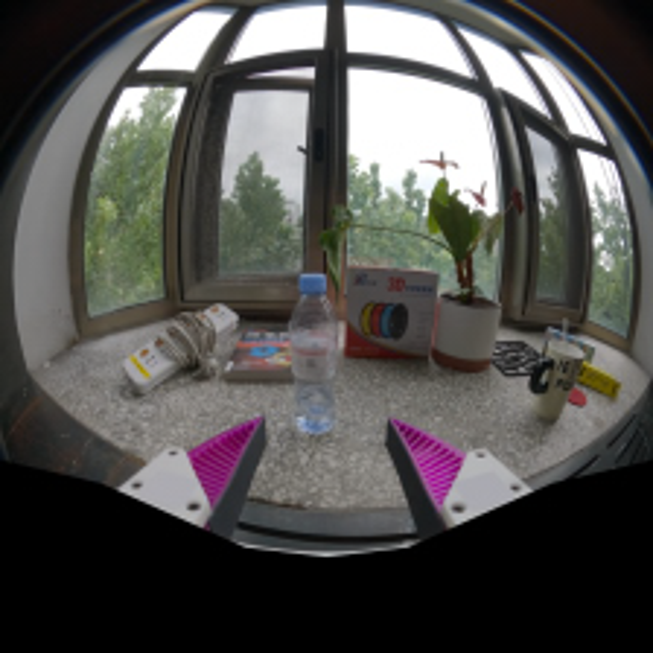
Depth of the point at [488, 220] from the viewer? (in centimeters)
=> 51.9 cm
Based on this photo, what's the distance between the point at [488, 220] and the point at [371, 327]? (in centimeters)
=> 42.5 cm
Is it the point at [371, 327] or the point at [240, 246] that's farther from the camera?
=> the point at [240, 246]
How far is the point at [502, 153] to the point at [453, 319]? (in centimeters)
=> 84.3 cm
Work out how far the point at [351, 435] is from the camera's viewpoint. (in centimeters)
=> 33.6 cm
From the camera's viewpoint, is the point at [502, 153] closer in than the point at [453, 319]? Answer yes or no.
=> no
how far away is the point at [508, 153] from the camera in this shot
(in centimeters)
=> 63.8 cm
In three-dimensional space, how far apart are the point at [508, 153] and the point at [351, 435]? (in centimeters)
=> 116.9 cm
